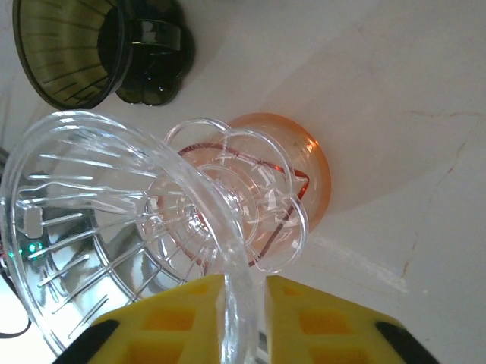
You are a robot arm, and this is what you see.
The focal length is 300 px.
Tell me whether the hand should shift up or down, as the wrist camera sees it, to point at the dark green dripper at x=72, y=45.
Up

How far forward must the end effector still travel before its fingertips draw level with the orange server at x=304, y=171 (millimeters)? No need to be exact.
Around 138mm

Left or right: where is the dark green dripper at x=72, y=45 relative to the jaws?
Left

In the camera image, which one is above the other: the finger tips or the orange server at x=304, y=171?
The orange server at x=304, y=171

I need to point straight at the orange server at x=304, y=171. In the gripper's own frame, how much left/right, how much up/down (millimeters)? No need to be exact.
Right 45mm / down 22mm

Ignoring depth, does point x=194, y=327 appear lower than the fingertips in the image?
Yes

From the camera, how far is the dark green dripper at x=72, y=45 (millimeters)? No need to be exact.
Around 233mm

